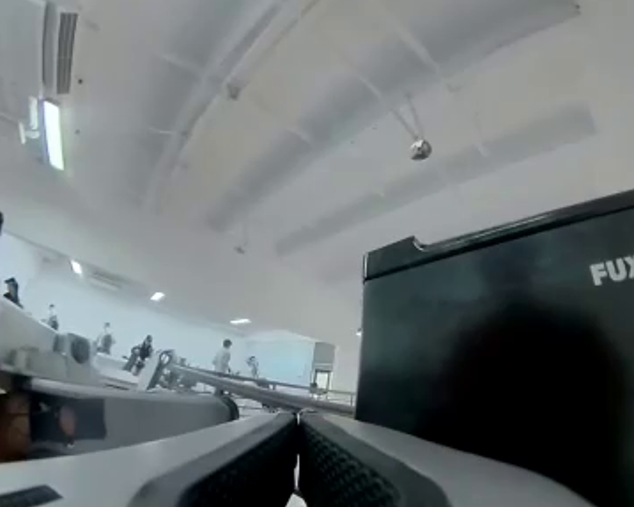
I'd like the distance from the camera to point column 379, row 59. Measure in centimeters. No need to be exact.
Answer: It's roughly 217 centimeters from the lens.
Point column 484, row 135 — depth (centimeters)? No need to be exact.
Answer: 272 centimeters or so.
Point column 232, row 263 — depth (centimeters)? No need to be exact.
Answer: 504 centimeters, roughly.
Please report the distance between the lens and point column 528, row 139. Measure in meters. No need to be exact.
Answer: Its depth is about 2.60 meters.
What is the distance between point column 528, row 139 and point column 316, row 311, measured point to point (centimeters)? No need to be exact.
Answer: Close to 506 centimeters.
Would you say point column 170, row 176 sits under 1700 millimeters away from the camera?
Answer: nope
